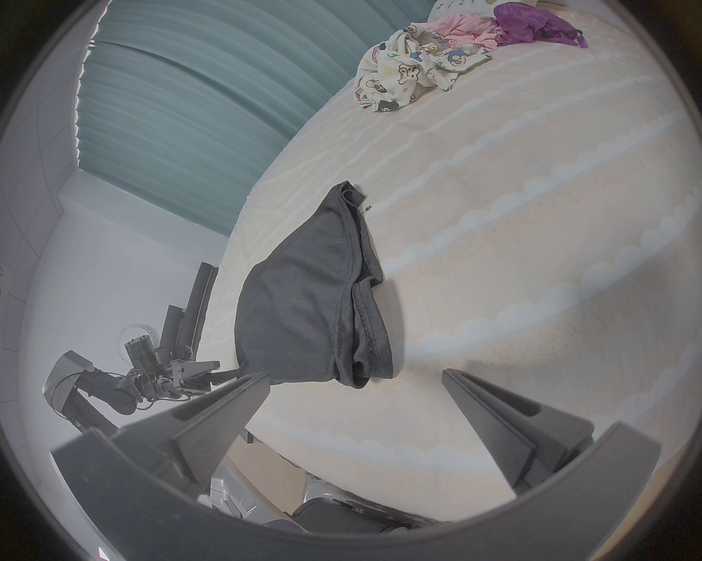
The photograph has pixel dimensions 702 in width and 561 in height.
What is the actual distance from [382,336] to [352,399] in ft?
0.214

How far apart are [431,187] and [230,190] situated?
2.247 metres

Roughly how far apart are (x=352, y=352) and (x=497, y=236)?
0.135 metres

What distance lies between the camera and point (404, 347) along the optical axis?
133 millimetres

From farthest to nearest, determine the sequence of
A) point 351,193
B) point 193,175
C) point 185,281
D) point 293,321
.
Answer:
1. point 185,281
2. point 193,175
3. point 351,193
4. point 293,321

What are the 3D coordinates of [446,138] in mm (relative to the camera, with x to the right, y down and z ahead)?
(106, -158, 166)

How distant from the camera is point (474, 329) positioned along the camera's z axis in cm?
10.4

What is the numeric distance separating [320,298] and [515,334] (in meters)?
0.164

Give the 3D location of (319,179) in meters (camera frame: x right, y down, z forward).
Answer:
(-0.064, -0.211, 0.364)

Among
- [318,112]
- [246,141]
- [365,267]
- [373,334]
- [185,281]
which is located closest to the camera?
[373,334]

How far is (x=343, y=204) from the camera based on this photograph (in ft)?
0.702

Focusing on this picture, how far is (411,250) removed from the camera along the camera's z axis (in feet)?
0.521

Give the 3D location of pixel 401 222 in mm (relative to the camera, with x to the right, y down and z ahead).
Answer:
(49, -56, 175)

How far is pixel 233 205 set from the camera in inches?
74.55

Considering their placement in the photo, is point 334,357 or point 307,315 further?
point 307,315

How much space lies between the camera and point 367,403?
5.32 inches

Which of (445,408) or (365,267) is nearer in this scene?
(445,408)

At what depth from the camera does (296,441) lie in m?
0.168

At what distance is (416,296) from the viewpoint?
0.141 metres

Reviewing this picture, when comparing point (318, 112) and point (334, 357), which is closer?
point (334, 357)

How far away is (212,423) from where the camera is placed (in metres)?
0.046

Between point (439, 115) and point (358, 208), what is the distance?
169 mm

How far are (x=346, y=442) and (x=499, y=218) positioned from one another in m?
0.214
